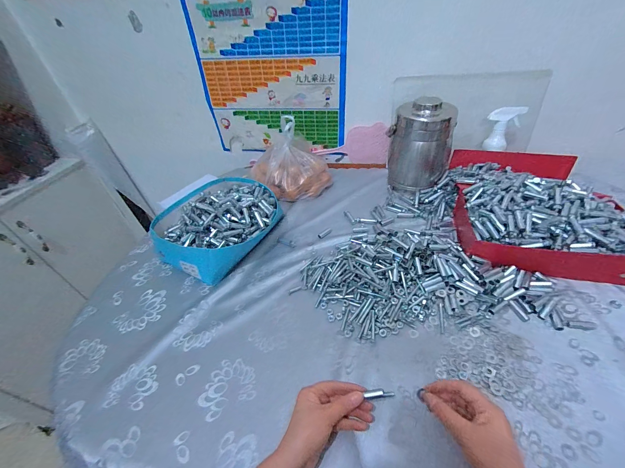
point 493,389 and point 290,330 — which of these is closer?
point 493,389

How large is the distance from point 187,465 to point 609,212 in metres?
0.836

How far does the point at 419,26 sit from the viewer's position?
2.305 ft

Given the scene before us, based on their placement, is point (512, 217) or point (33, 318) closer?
point (512, 217)

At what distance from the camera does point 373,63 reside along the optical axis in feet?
2.502

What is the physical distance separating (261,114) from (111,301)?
27.11 inches

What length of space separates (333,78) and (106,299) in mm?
818

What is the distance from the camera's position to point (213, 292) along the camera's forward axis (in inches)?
22.30

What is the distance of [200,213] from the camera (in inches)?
24.35

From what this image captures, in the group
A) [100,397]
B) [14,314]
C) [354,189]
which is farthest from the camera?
[14,314]

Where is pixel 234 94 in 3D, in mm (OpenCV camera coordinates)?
(-258, -459, 880)

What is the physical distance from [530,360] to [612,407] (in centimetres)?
9.6

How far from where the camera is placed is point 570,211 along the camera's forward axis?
1.702 ft

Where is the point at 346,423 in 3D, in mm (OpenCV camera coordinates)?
(45, 256, 360)

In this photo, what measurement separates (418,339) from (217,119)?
91.4 centimetres

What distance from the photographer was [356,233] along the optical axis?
66.3 centimetres

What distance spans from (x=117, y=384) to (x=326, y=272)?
411 mm

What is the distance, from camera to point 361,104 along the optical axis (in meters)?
0.834

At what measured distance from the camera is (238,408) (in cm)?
40.5

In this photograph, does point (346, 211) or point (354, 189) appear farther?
point (354, 189)

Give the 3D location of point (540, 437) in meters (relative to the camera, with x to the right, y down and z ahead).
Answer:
(0.299, 0.267, 0.349)

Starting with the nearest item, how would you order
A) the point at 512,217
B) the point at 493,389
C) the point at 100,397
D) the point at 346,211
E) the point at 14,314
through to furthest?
the point at 493,389 < the point at 100,397 < the point at 512,217 < the point at 346,211 < the point at 14,314

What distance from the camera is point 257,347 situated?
47.6 centimetres
